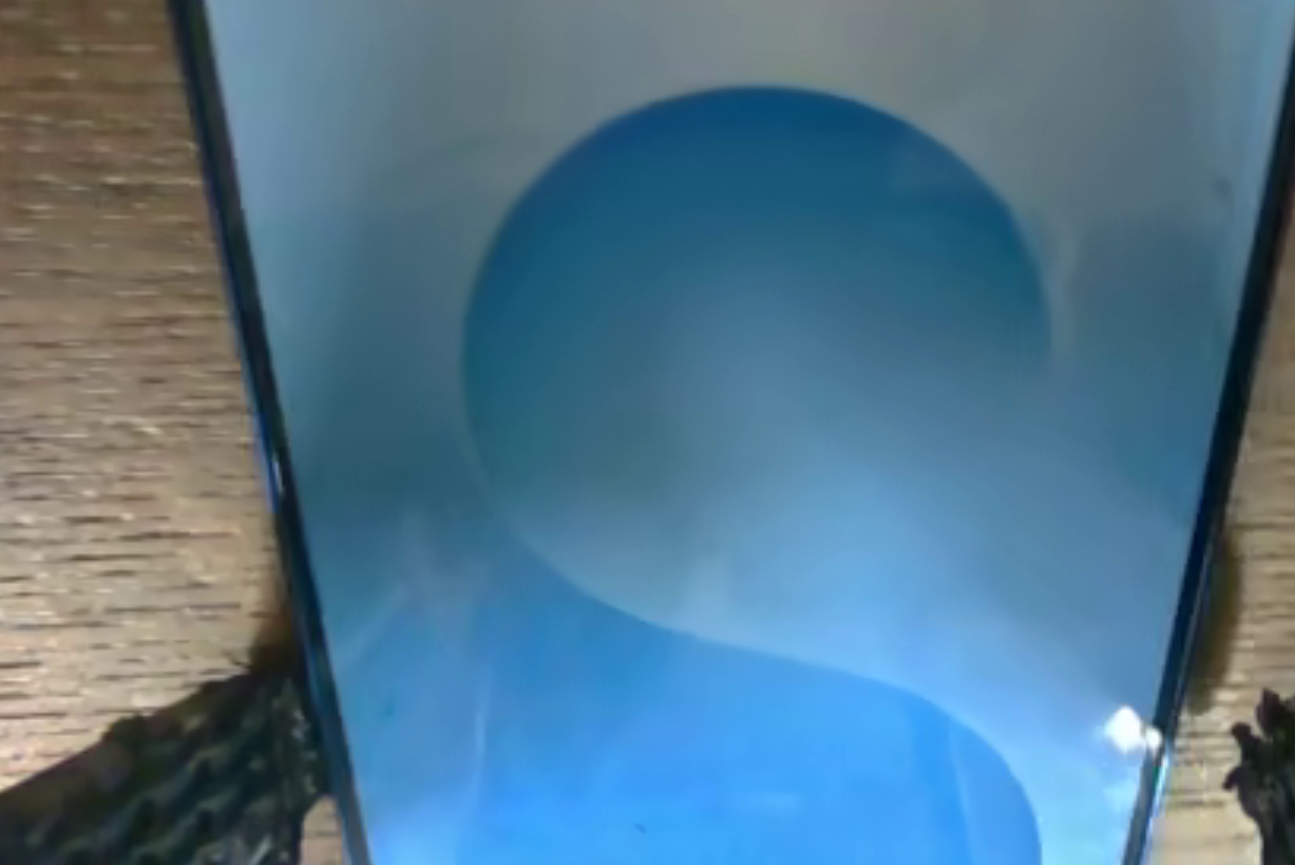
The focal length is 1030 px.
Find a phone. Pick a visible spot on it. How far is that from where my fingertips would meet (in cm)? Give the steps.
Where the fingertips would meet: at (789, 740), depth ≈ 9.5 cm
Phone: at (751, 115), depth ≈ 7.3 cm
Ahead = object depth − fingertip depth = 7.3 − 9.5 = -2.2 cm
Right of the fingertips ≈ -0.2 cm
Down from the fingertips ≈ -5.2 cm
Distance = √(ahead² + right² + down²) = √((-2.2)² + (-0.2)² + (-5.2)²) = 5.6 cm
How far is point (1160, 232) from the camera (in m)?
0.08
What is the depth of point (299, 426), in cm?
8.1
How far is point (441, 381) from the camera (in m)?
0.08
